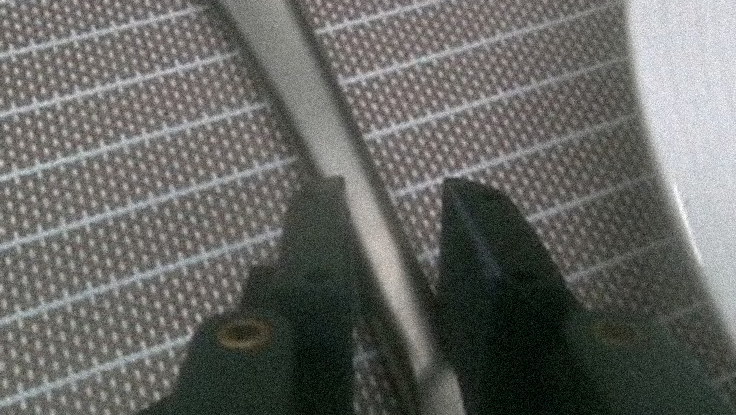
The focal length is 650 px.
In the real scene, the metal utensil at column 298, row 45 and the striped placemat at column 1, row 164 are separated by 6 centimetres, point to point.
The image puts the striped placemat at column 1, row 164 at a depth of 11 centimetres.
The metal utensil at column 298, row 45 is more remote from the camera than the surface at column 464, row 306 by 4 centimetres.
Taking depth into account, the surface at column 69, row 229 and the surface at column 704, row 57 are 11 centimetres apart.
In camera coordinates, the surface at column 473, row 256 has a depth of 8 centimetres.
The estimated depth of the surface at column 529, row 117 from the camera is 13 centimetres.
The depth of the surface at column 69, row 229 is 11 centimetres.
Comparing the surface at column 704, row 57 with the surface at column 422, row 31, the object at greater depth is the surface at column 422, row 31.
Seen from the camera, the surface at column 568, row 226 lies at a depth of 12 centimetres.
